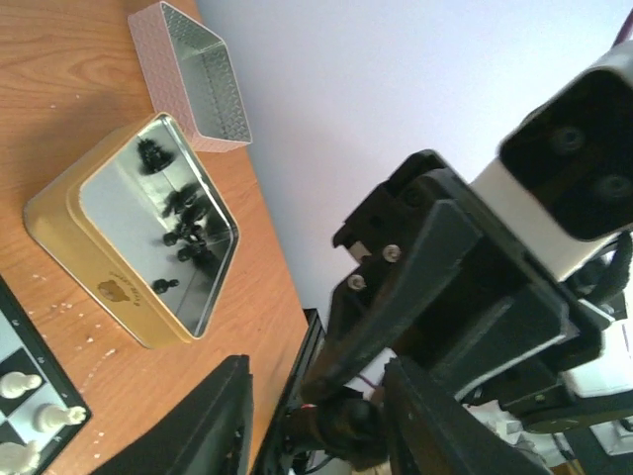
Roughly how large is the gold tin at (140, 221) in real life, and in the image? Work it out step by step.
Physical span ≈ 19.1 cm
Opposite edges: (83, 155), (213, 307)
Span in the image = √((213 - 83)² + (307 - 155)²) = 200 px
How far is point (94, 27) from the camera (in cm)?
41.6
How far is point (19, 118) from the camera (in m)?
0.311
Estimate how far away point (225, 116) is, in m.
0.635
